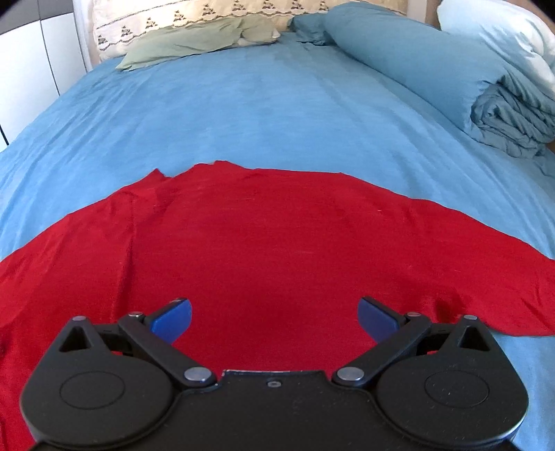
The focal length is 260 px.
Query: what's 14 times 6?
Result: 84
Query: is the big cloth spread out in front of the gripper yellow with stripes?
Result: no, it's plain red
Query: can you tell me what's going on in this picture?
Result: a black gripper is held over a bed with a blue sheet, with a red cloth spread across it and pillows and bedding at the far end.
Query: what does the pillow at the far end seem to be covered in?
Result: it looks like soft fabric, probably cotton.
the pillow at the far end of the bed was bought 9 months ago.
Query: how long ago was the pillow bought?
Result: 9 months ago
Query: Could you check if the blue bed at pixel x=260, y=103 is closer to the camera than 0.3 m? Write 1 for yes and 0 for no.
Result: 0
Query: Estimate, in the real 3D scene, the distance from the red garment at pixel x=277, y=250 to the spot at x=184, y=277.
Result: 0.079 m
